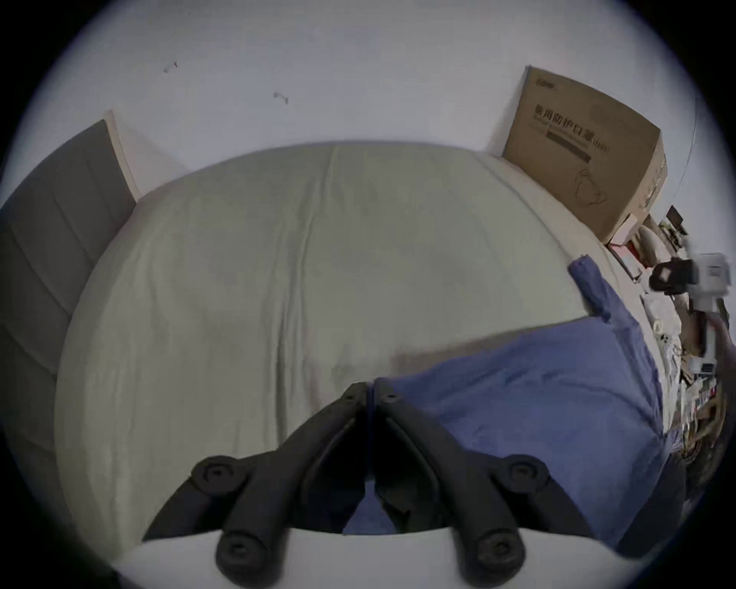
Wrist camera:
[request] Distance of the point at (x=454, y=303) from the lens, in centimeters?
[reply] 22.8 centimeters.
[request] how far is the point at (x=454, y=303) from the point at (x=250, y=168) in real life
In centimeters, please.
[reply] 55.2 centimeters.
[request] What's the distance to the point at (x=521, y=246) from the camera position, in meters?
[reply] 0.308 meters.
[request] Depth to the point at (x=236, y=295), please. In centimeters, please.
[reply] 21.6 centimeters.
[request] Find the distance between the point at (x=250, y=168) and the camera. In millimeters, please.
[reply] 438 millimeters.
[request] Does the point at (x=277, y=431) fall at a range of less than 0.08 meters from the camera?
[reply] Nope.
